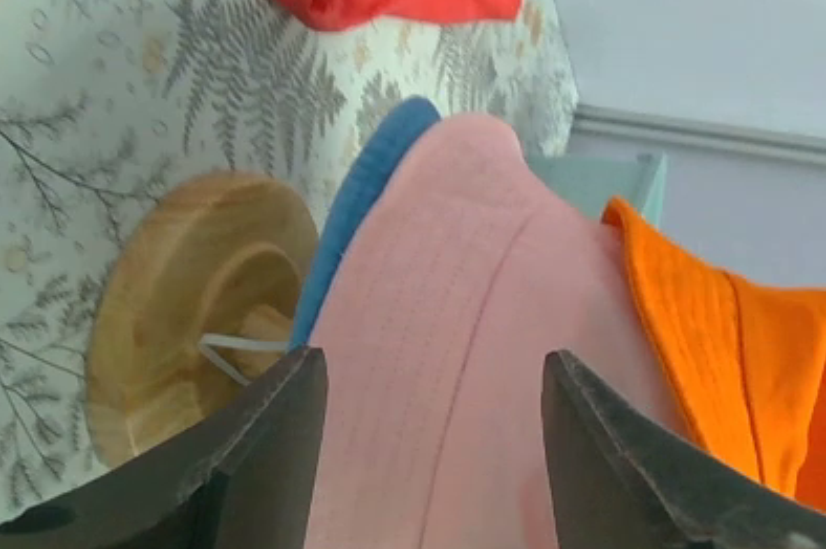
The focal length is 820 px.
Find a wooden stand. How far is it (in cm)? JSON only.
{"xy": [219, 260], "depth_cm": 34.8}
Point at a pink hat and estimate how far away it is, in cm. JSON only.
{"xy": [470, 273], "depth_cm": 26.2}
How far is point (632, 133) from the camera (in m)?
1.089
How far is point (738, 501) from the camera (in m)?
0.078
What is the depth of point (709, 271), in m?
0.280
